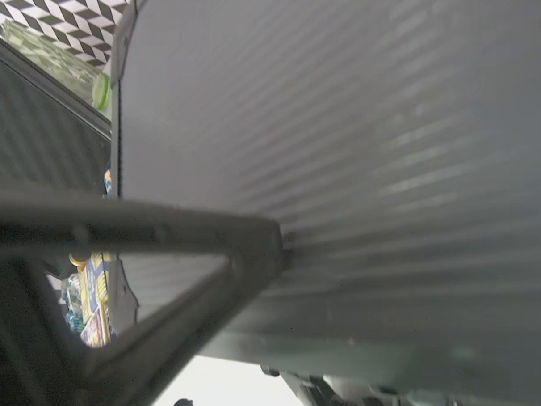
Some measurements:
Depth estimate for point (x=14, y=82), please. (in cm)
34.2

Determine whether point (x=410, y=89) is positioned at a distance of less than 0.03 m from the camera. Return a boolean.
false

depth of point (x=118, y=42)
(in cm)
21.9

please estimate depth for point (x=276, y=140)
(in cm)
10.5

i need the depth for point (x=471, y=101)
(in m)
0.069

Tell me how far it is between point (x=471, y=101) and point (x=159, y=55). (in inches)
6.3

